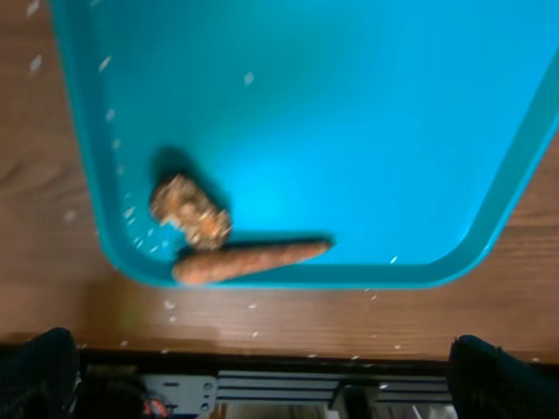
gap between jaw tips and the carrot located at (253, 259)? I need it in centimetres. Number only.
Answer: 19.9
